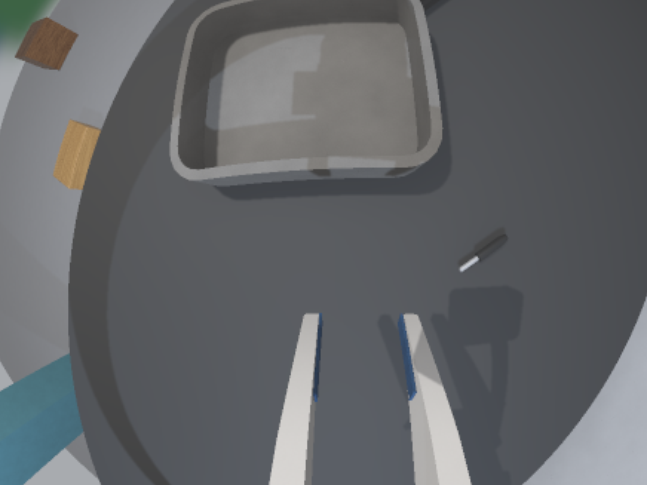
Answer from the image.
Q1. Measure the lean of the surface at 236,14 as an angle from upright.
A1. 0 degrees

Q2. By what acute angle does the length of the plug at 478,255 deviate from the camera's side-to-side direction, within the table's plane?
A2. 33 degrees

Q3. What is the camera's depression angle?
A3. 82 degrees

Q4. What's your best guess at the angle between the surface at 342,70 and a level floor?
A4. 0 degrees

